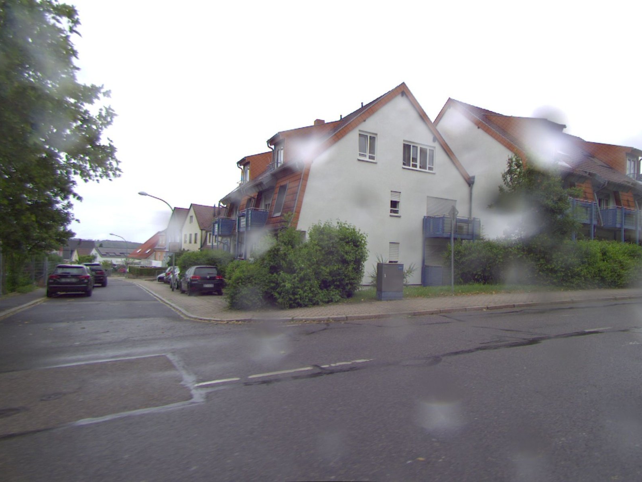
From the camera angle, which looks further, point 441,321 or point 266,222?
point 266,222

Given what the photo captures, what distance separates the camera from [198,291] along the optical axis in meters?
21.1

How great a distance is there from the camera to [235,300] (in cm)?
1215

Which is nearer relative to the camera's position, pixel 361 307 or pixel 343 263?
pixel 361 307

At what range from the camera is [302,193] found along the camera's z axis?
19.5 metres

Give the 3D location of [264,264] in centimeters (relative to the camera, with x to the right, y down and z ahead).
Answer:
(-166, 68, 1172)

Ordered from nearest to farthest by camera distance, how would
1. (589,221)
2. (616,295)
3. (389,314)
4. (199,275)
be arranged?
(389,314)
(616,295)
(199,275)
(589,221)

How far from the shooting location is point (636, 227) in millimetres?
24872

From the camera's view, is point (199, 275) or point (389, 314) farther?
point (199, 275)

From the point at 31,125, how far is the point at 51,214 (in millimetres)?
6740

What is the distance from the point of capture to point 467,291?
13.6 metres

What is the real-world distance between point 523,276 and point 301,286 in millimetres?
11282

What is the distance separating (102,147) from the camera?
9519mm

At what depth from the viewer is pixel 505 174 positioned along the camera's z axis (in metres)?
22.3

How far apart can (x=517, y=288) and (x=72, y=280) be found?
19346 mm

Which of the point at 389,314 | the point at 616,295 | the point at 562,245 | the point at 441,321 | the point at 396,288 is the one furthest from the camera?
the point at 562,245

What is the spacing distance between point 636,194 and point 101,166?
3282 centimetres

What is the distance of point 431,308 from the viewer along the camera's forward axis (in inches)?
410

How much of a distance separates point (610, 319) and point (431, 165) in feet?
52.5

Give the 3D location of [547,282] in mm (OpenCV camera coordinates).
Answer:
(9663, 1691, 16483)

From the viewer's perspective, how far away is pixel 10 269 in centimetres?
2080

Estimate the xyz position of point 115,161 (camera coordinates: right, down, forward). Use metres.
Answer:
(-4.98, -1.86, 9.78)

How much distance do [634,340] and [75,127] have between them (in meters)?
12.4
